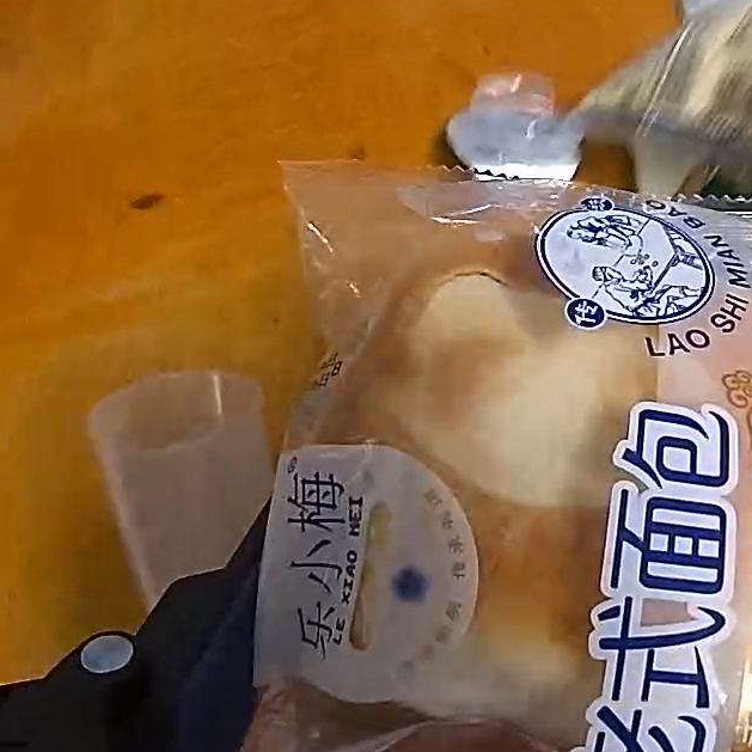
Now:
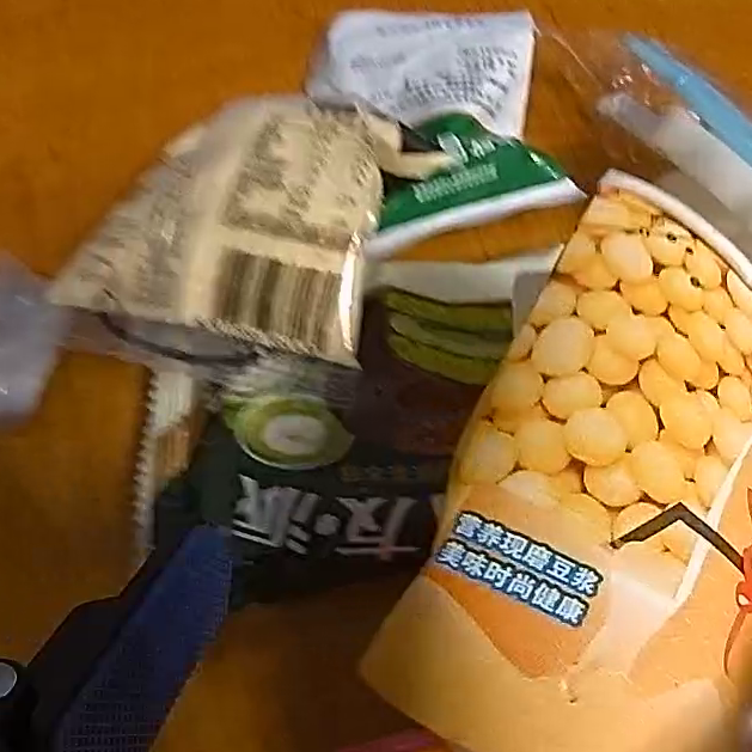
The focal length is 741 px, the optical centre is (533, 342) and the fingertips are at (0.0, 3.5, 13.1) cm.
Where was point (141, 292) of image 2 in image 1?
[659, 95]
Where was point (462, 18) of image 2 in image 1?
out of view
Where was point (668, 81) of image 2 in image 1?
out of view
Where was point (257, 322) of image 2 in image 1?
[747, 115]
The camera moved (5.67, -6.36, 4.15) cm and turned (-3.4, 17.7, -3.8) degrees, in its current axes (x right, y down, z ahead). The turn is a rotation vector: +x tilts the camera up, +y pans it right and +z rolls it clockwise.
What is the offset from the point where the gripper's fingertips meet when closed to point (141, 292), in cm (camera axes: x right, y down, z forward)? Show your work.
In image 1: (659, 95)
Lens distortion: too large to triangulate
Estimated depth ≈ 13.8 cm
Right of the camera ≈ -8.1 cm
Down from the camera ≈ -1.0 cm
Offset = (right, down, depth) - fingertips = (-8.1, -1.0, 13.8) - (0.0, 3.5, 13.1) = (-8.1, -4.5, 0.7) cm
Is that point where the fingertips would close? no
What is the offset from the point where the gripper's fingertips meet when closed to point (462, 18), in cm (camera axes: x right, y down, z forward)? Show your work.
In image 1: out of view, so can't triangulate
Estimated depth ≈ 21.9 cm
Right of the camera ≈ -2.3 cm
Down from the camera ≈ -10.3 cm
Offset = (right, down, depth) - fingertips = (-2.3, -10.3, 21.9) - (0.0, 3.5, 13.1) = (-2.3, -13.8, 8.8) cm
Is that point where the fingertips would close? no
